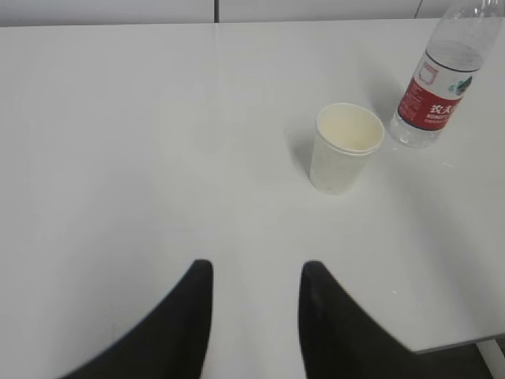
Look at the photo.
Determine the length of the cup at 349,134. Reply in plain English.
Measured end to end, the cup at 349,134 is approximately 9.9 cm.

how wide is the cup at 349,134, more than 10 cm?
Nope

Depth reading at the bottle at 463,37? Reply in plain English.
The range from the camera to the bottle at 463,37 is 39.4 cm.

